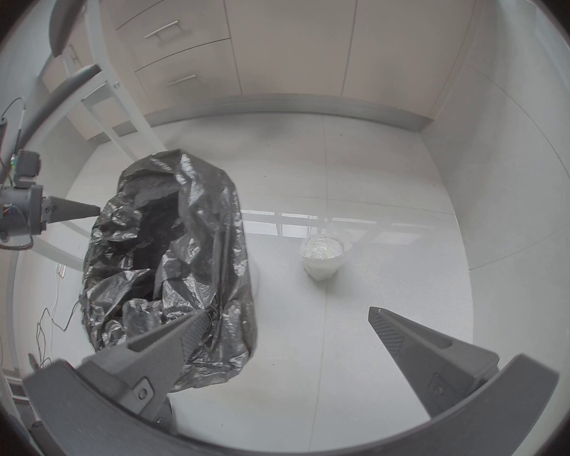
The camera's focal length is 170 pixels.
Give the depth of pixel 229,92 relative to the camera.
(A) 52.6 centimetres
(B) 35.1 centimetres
(A)
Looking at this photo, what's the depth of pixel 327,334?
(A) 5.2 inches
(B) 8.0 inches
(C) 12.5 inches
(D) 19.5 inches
(C)
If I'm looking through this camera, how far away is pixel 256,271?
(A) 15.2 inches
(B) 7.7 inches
(A)
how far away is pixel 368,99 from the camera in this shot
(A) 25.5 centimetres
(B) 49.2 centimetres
(B)
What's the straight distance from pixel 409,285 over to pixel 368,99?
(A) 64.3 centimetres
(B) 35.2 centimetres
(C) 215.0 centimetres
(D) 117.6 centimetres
(A)
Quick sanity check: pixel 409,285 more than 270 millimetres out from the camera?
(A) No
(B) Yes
(B)
